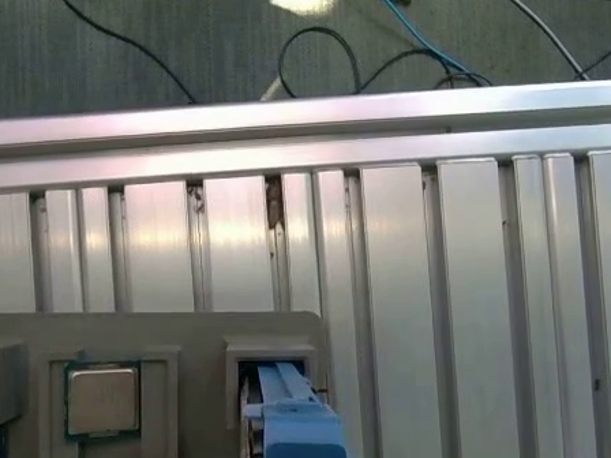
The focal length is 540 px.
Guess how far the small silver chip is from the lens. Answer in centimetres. 25.5
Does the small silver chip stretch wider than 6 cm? no
